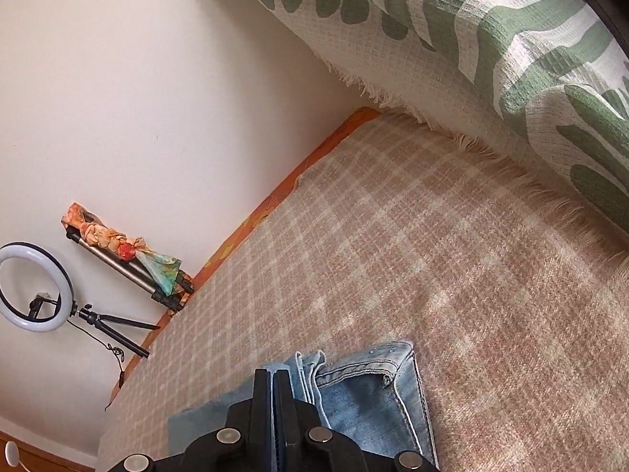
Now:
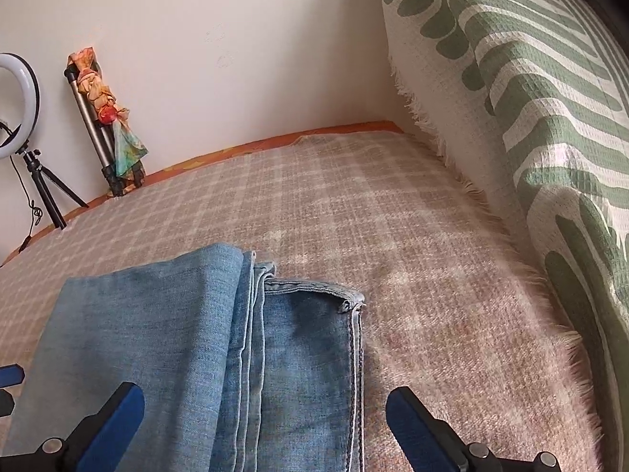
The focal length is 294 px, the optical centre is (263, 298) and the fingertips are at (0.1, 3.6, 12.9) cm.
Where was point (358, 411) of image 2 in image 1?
[433, 460]
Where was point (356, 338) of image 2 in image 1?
[408, 401]
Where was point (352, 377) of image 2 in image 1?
[414, 438]
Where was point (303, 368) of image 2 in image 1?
[375, 439]
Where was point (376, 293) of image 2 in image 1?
[422, 329]
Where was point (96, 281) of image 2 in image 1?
[192, 415]
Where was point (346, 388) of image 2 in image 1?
[413, 449]
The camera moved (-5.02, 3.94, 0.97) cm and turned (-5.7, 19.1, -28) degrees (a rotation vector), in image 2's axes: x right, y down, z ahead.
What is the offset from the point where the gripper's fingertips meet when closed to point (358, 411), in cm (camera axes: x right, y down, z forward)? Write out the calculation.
In image 1: (433, 460)
Lens distortion: too large to triangulate
Depth by eye ≈ 13.8 cm
Right of the camera ≈ 4.9 cm
Down from the camera ≈ 5.8 cm
From the fingertips = (right, down, depth) − fingertips = (4.9, 5.8, 13.8) − (0.1, 3.6, 12.9) = (4.8, 2.2, 0.9) cm
Between the fingers? no
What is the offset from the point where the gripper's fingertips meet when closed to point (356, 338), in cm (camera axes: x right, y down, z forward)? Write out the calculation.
In image 1: (408, 401)
Lens distortion: large, but it has little effect on this depth
With the camera's turn undone = (408, 401) rotated by (5.7, -19.1, 28) degrees = (250, 392)
Parallax in x = 250 − 356 = -106 px
Pixels from centre = 250 − 263 = -13 px
Depth = (focal length × move right − pixels from centre × move ahead) / parallax = (294 × (-5.02) − (-13) × 0.97) / (-106) = (-1475.88 − (-12.61)) / (-106) = -1463.27 / (-106) = 13.8 cm
Right of the camera ≈ 4.6 cm
Down from the camera ≈ 1.9 cm
From the fingertips = (right, down, depth) − fingertips = (4.6, 1.9, 13.8) − (0.1, 3.6, 12.9) = (4.5, -1.7, 0.9) cm
Between the fingers? maybe
